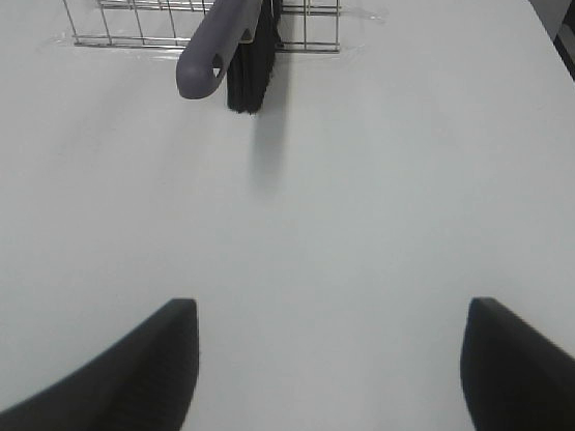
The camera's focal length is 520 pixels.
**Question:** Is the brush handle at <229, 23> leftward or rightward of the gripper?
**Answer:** Left, no doubt.

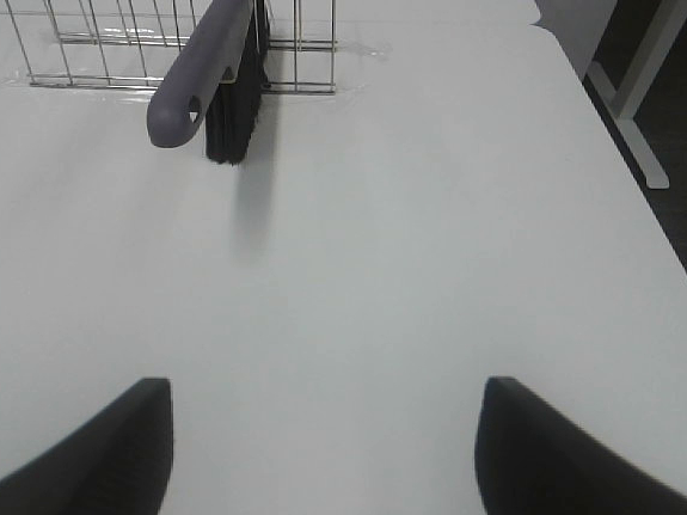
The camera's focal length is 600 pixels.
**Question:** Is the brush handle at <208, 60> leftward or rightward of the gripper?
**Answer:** Left, no doubt.

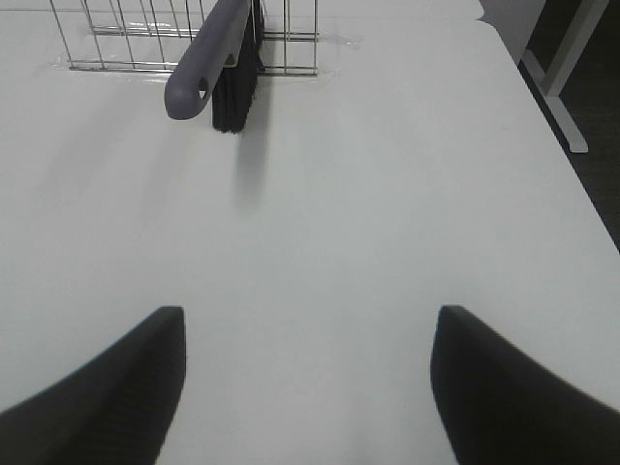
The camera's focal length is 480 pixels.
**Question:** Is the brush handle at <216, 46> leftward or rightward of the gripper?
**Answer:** Left, no doubt.

